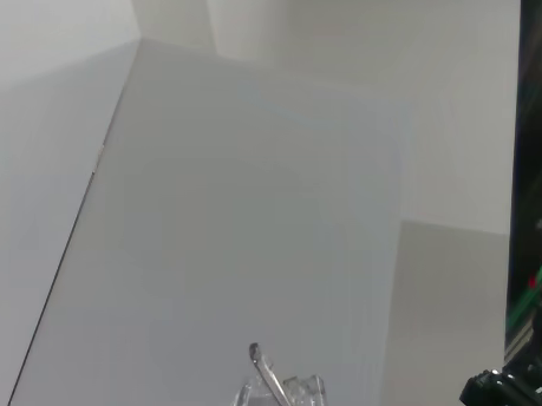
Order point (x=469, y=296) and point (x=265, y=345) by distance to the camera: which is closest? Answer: point (x=265, y=345)
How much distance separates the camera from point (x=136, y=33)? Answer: 1046mm
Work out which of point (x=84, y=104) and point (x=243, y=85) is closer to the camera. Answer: point (x=84, y=104)
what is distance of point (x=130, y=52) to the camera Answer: 1017mm
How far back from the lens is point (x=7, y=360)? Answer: 735mm
